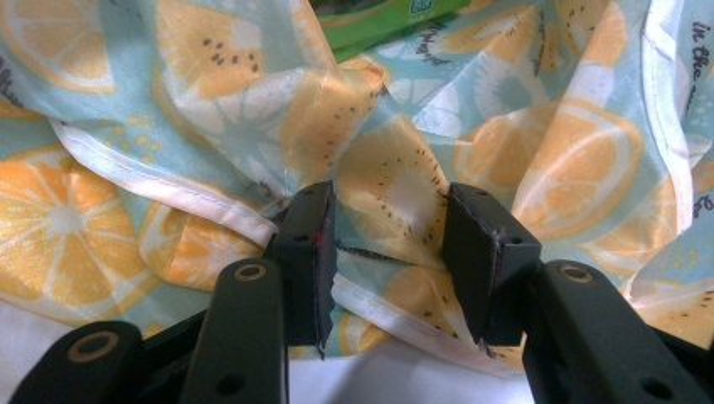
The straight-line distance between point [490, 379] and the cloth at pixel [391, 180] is 6.1 cm.
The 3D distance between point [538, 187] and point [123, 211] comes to 10.5 cm.
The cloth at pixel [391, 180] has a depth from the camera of 9.9 cm.
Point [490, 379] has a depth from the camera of 10.0 cm.
